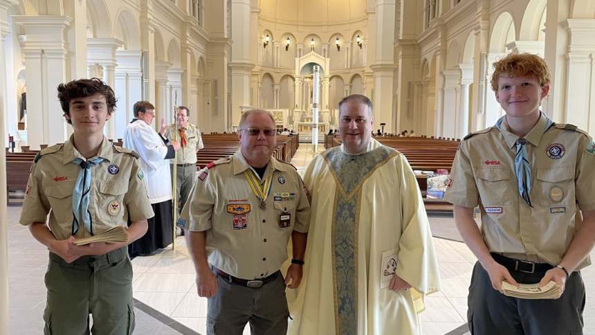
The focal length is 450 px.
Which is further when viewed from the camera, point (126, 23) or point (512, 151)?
point (126, 23)

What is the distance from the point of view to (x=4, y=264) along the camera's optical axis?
97.1 inches

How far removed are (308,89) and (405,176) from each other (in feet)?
96.5

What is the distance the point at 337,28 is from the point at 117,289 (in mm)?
35517

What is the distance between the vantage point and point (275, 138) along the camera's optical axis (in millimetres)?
2322

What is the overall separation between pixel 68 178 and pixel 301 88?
2973 centimetres

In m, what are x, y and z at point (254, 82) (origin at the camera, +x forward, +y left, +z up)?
(31.86, 2.99, 6.01)

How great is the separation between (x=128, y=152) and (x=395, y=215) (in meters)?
1.44

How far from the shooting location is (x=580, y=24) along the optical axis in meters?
8.98

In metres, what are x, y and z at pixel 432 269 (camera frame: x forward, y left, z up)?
(2.46, -0.73, -0.55)

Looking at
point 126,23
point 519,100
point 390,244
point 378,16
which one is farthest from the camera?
point 378,16

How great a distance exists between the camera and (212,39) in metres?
24.1

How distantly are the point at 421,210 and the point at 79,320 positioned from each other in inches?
70.2

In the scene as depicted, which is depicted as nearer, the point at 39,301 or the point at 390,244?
the point at 390,244

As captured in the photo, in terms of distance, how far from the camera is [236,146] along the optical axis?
12148 mm

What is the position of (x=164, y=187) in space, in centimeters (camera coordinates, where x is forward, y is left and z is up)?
(561, 165, -25)

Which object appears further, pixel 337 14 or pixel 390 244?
pixel 337 14

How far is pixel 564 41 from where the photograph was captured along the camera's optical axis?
9234mm

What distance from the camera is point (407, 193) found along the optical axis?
2.41 m

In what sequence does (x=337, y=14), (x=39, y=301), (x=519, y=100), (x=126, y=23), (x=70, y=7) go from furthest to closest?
(x=337, y=14) → (x=126, y=23) → (x=70, y=7) → (x=39, y=301) → (x=519, y=100)

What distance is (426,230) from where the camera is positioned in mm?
2379

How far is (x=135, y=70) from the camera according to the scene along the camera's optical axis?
14.2 meters

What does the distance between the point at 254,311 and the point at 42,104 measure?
9434mm
